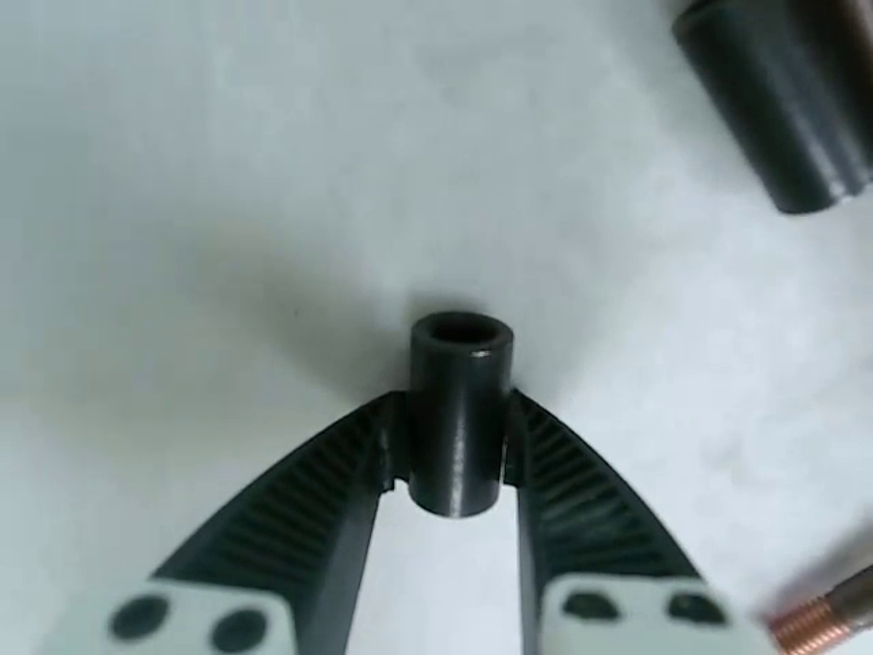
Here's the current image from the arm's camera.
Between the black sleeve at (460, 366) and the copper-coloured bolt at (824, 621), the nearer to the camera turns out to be the black sleeve.
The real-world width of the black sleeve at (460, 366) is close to two centimetres.
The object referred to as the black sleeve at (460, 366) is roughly four centimetres long.
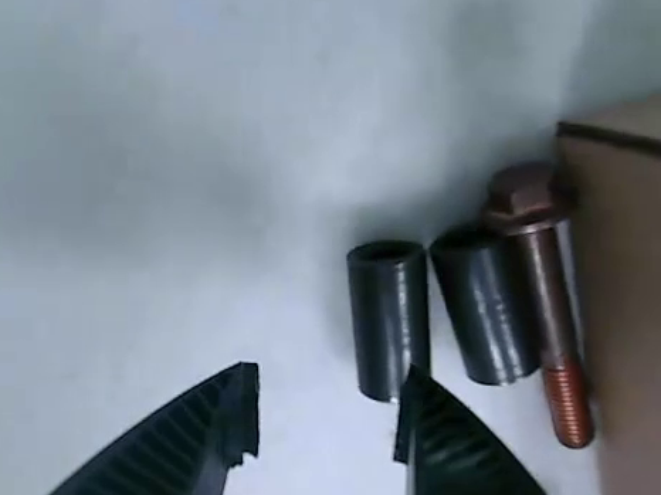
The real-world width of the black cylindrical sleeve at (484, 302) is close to two centimetres.
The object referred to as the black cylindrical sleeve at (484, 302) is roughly four centimetres long.
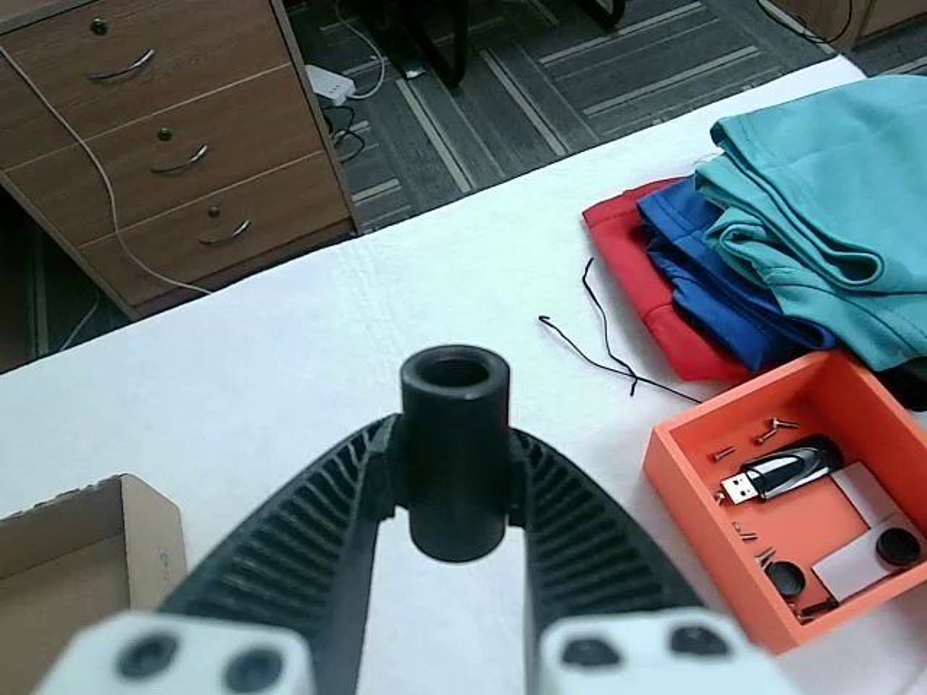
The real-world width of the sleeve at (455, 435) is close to two centimetres.
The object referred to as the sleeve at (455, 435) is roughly five centimetres long.
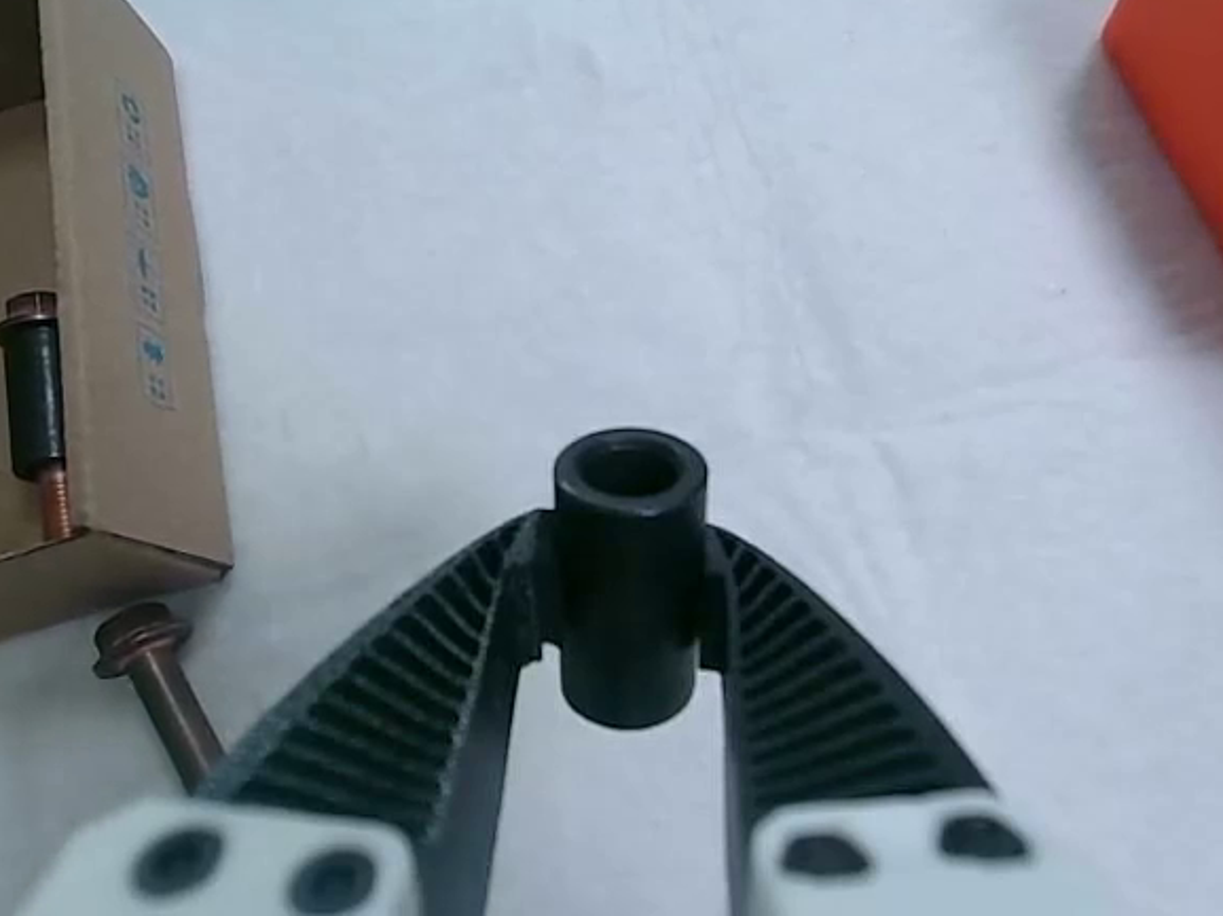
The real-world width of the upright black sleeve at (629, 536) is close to two centimetres.
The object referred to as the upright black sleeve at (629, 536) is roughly four centimetres long.
